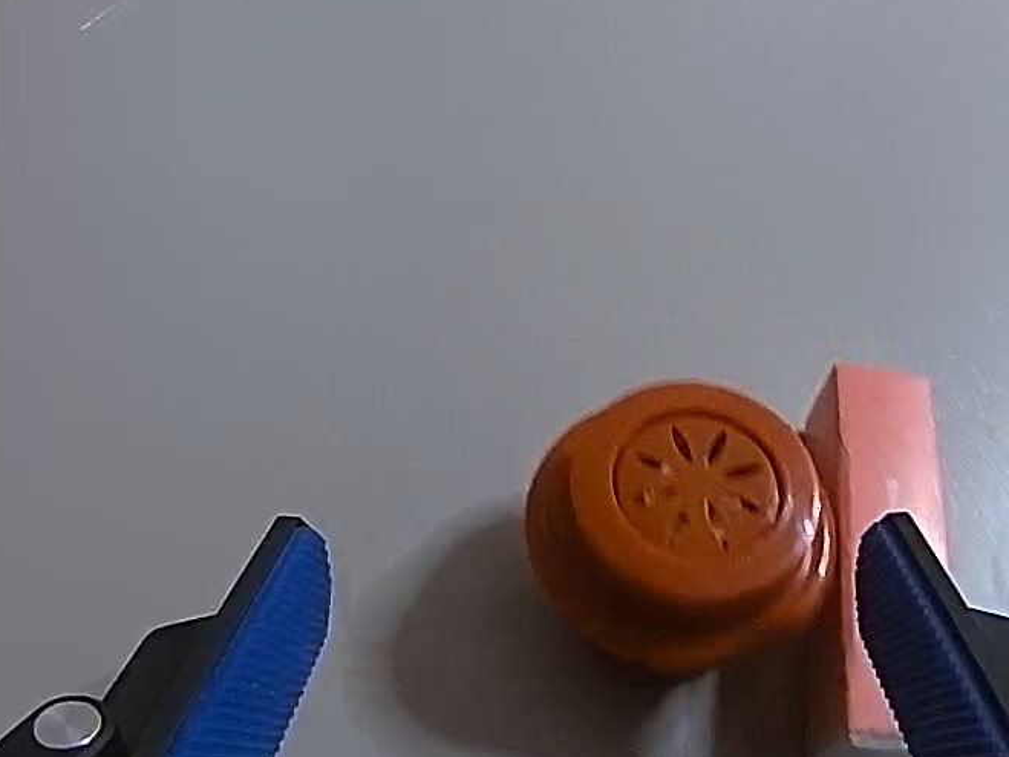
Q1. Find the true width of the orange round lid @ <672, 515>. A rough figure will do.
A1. 4cm

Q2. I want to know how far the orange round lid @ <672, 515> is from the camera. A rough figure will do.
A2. 12cm

